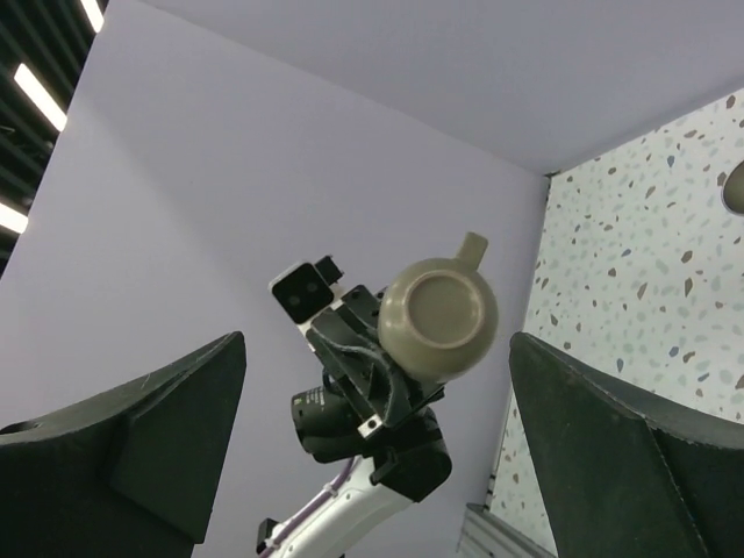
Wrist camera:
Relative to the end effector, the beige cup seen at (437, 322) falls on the right.
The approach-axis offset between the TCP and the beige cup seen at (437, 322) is 1.9 in.
